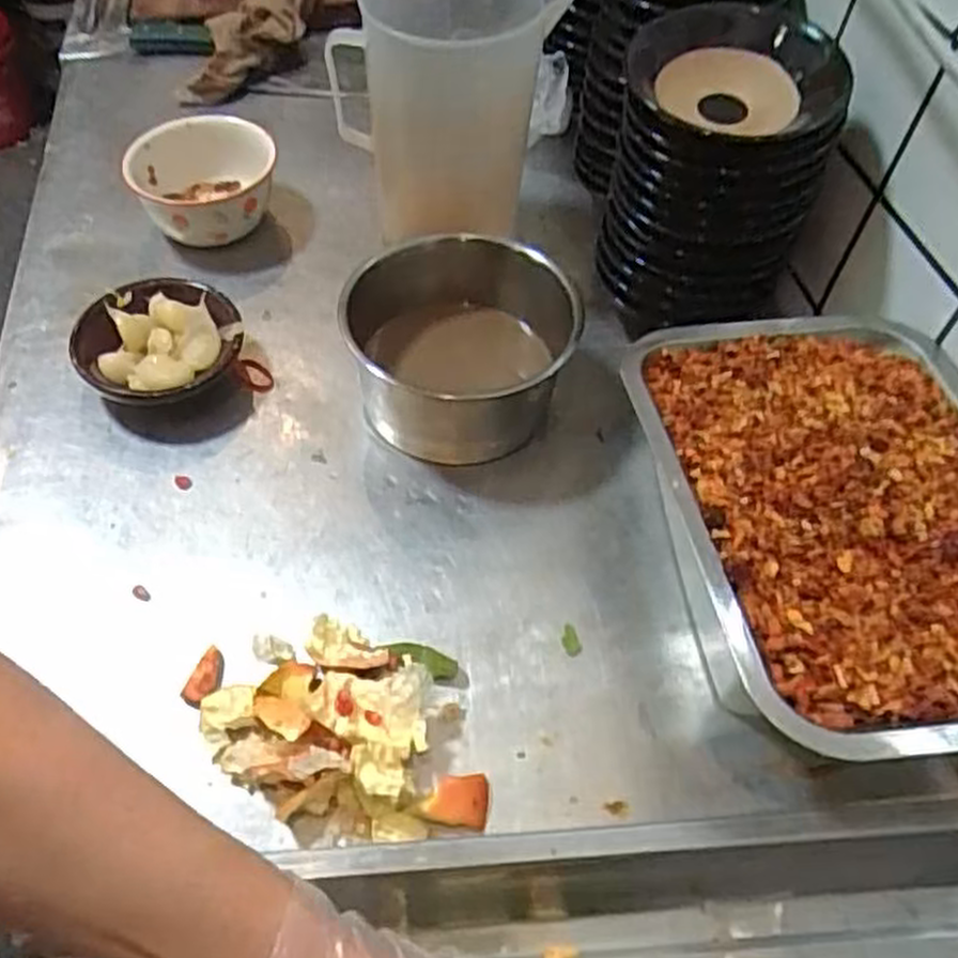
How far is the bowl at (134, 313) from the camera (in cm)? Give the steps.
Opposite edges: (68, 341), (242, 341)
Physical size ≈ 12.8 cm
Size in pixels = 242 − 68 = 174 px
Focal length ≈ 850 px
Distance from the camera = focal length × physical size / size in pixels = 850 × 12.8 / 174 = 62.5 cm
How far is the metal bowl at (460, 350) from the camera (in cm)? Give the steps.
Opposite edges: (340, 329), (584, 329)
Physical size ≈ 17.1 cm
Size in pixels = 584 − 340 = 244 px
Distance from the camera = focal length × physical size / size in pixels = 850 × 17.1 / 244 = 59.6 cm
